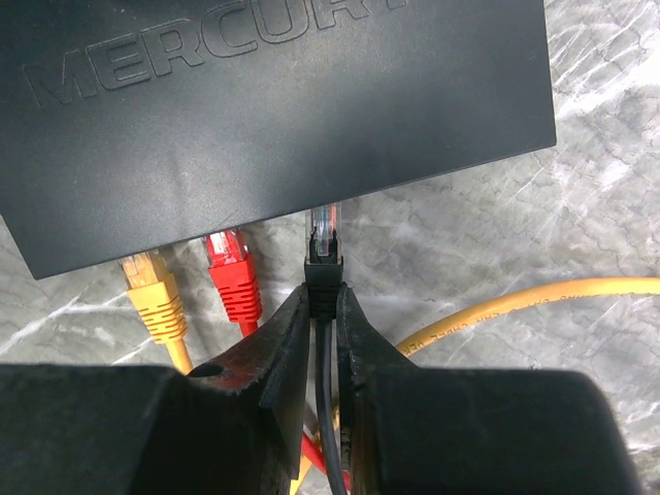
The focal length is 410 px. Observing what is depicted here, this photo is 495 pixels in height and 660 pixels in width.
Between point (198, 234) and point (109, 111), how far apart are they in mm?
40

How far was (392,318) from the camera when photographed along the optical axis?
0.156m

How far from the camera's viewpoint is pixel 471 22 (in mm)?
102

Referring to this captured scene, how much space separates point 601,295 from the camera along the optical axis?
15.4 cm

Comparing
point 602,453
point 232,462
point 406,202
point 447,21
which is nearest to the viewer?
point 602,453

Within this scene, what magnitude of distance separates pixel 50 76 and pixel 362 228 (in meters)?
0.100

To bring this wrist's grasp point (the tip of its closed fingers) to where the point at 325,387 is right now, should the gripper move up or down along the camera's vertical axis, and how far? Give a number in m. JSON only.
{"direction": "down", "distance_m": 0.034}

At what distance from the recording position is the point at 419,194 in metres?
0.141

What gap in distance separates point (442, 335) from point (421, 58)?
0.331 ft

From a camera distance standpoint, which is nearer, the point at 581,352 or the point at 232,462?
the point at 232,462

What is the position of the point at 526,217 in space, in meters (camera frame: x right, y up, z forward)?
(0.067, 0.010, 0.144)

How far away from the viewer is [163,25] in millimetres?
101

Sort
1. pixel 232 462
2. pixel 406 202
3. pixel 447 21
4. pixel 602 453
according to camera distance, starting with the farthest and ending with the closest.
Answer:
1. pixel 406 202
2. pixel 447 21
3. pixel 232 462
4. pixel 602 453

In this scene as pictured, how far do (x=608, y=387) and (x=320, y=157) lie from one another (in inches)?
6.09

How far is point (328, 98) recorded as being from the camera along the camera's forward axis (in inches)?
4.18

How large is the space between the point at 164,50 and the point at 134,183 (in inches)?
1.43

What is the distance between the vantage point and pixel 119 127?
108mm

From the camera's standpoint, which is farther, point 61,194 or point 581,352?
point 581,352

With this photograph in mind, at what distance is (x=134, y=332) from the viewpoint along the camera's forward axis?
0.157m

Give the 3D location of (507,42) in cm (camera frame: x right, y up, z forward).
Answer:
(4.4, 5.2, 10.3)

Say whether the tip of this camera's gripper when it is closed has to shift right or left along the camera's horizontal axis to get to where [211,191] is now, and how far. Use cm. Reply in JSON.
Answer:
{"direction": "left", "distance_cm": 3.0}

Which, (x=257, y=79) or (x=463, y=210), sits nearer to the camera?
(x=257, y=79)

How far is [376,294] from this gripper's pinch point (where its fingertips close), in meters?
0.020

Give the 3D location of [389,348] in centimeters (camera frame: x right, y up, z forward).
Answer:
(1.1, -2.2, 8.8)

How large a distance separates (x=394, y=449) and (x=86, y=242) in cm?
11.9

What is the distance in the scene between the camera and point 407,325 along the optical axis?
0.157 meters

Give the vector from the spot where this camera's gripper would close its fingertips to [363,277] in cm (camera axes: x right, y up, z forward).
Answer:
(1.5, 0.6, 0.2)
